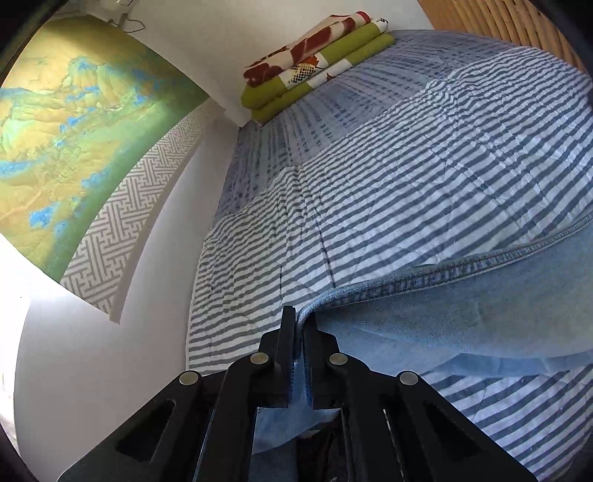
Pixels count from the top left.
Query: Under 100 cm from the camera, the surface at (x=354, y=91)? Reply YES or NO.
Result: YES
Query: Identify the one closer to the camera: the surface at (x=220, y=104) or the surface at (x=281, y=89).
Result: surface at (x=281, y=89)
Query: Please tell me the depth of the surface at (x=204, y=215) as seen from the camera. In centimeters, please. Digits only.
Result: 74.5
Query: how far away is the surface at (x=201, y=78) from the camera in this shot
In centimeters, please. Digits only.
Result: 103.9
